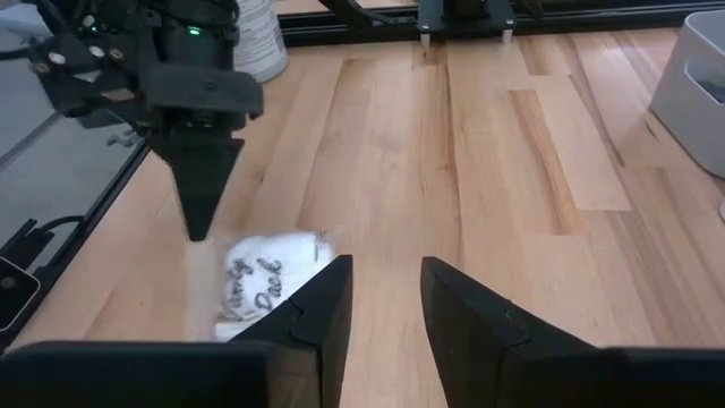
For a straight-on approach to the white cylinder near (261, 51), what lateral and vertical repositioning does the gripper need first?
left 0.13 meters; up 0.08 meters

Determine the axial distance between the fingertips and the white cylinder near (261, 51).
0.39 meters

